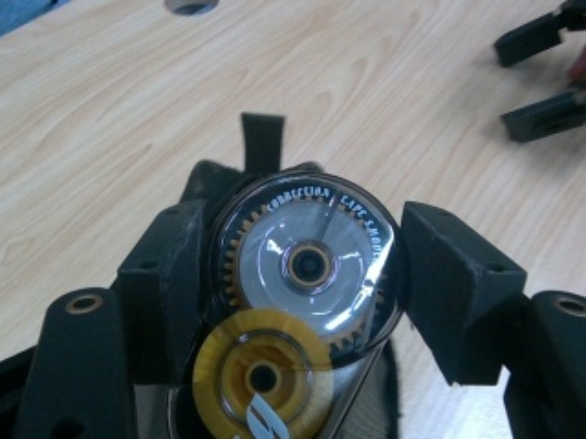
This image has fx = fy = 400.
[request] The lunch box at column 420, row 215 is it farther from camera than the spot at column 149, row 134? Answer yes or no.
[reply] lunch box not visible
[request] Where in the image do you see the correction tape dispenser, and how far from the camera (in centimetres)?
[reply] column 308, row 275, 9.3 cm
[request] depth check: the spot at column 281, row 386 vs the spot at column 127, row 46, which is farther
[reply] spot at column 127, row 46
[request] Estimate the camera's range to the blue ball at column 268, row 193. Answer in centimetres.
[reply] not visible
